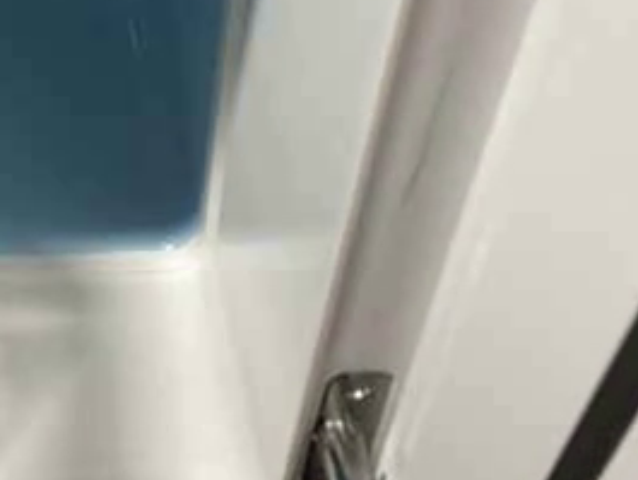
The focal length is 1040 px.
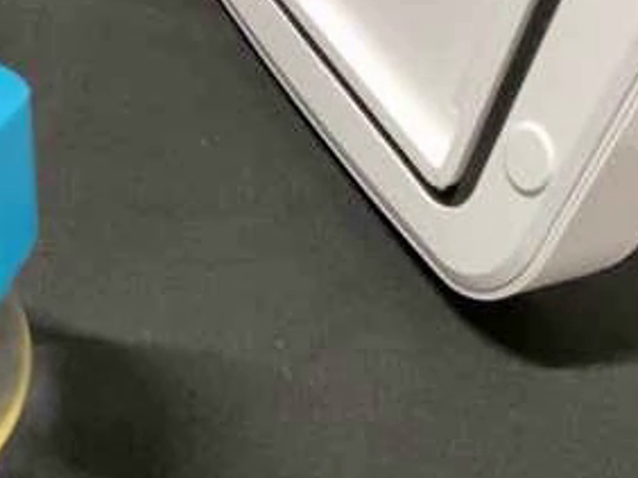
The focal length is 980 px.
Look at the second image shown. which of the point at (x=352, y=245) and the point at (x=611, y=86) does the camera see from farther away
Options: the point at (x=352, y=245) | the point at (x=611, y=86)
the point at (x=352, y=245)
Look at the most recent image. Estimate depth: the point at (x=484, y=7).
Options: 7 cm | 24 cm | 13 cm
24 cm
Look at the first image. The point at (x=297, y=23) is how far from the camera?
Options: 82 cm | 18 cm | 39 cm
18 cm
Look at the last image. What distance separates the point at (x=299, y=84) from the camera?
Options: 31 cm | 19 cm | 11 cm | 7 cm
31 cm
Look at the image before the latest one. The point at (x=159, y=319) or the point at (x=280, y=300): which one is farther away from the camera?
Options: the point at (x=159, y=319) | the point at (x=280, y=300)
the point at (x=159, y=319)
